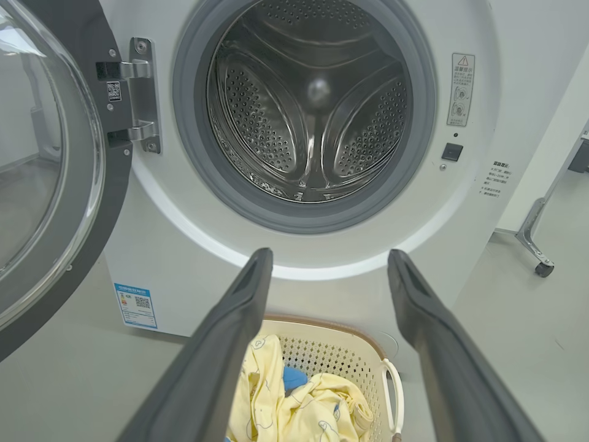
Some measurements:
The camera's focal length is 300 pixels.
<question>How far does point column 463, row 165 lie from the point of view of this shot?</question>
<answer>It's roughly 368 millimetres from the lens.</answer>
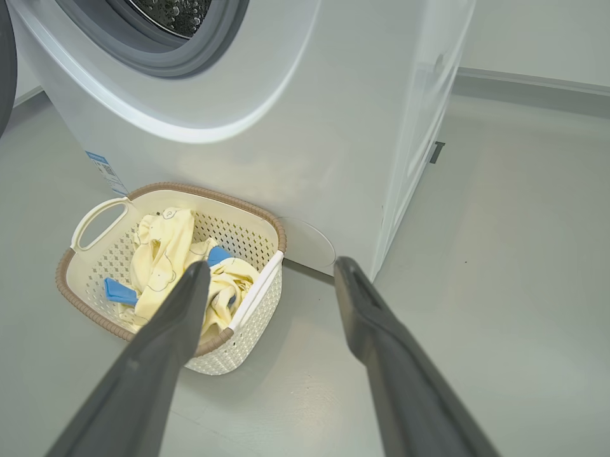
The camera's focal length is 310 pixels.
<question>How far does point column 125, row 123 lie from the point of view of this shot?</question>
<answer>It's roughly 439 millimetres from the lens.</answer>
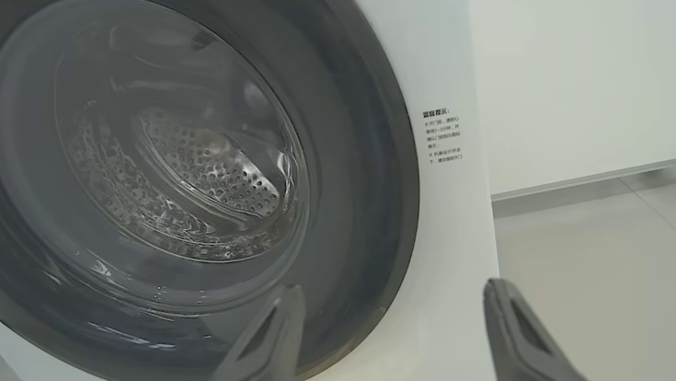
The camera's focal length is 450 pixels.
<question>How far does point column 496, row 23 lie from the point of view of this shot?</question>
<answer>It's roughly 947 millimetres from the lens.</answer>
